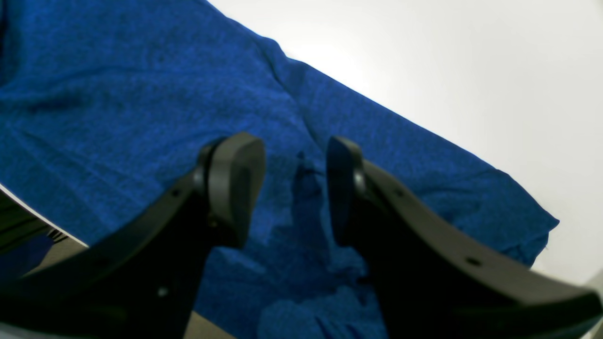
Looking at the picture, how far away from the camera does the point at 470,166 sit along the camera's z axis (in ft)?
0.516

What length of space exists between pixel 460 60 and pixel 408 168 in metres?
0.093

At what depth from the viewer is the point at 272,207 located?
0.148 m

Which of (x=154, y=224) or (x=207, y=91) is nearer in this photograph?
(x=154, y=224)

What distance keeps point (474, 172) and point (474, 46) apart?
9.2 centimetres

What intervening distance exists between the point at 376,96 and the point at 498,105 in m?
0.096

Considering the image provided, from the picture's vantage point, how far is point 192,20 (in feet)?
0.471

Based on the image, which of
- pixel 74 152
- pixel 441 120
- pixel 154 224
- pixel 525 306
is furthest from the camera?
pixel 441 120

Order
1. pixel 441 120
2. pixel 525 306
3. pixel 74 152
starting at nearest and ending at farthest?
pixel 525 306 < pixel 74 152 < pixel 441 120

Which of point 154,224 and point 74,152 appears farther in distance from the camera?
point 74,152

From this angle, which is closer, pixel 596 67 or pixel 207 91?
pixel 207 91

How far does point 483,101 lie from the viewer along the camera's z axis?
18.6cm

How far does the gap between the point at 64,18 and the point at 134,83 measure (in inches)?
2.17

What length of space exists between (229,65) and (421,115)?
13.2cm

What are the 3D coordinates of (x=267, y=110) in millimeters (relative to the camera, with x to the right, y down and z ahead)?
(-18, -31, 137)

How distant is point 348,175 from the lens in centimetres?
9.0

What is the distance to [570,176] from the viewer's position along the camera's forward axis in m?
0.207

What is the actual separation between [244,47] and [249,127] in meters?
0.050

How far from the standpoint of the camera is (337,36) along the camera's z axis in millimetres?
165

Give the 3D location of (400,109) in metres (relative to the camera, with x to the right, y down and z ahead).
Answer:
(0.069, -0.041, 0.178)

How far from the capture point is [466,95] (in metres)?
0.184

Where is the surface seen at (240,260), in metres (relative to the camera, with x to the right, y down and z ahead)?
(-0.036, 0.054, 0.153)

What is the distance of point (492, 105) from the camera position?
18.8 centimetres
